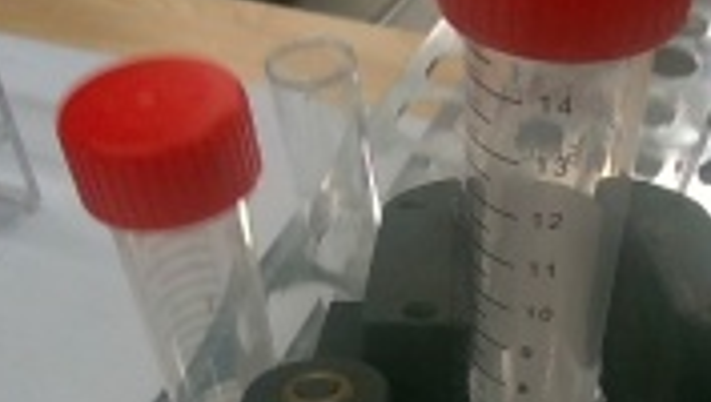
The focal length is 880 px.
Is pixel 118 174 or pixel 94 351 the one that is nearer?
pixel 118 174

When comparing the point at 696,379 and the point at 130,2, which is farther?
the point at 130,2

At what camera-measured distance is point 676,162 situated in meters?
0.192

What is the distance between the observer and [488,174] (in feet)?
0.243

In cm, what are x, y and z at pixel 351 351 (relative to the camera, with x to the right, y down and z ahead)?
(0.0, 1.4, 8.1)

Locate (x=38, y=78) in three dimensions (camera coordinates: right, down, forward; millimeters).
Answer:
(-123, -47, 369)

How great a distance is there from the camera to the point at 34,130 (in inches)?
13.31

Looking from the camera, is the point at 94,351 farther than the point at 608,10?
Yes

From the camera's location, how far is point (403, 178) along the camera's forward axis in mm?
192

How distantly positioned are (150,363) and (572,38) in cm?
20.8

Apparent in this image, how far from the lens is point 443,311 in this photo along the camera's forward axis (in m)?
0.075

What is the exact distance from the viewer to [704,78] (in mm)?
220

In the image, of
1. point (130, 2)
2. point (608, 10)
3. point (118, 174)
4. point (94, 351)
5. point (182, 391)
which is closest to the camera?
point (608, 10)

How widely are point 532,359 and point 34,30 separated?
407mm

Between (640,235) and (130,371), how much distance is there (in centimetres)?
19.1

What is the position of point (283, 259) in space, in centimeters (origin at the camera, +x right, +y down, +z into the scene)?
(-1.3, 1.2, 17.4)

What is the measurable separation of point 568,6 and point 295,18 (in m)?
0.399

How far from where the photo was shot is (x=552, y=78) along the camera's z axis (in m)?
0.067

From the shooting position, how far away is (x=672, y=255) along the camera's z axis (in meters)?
0.081

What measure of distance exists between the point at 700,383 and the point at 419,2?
1.939 metres

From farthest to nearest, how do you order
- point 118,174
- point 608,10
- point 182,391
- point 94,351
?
1. point 94,351
2. point 182,391
3. point 118,174
4. point 608,10

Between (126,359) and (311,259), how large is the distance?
0.102m

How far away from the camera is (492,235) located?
0.077 m
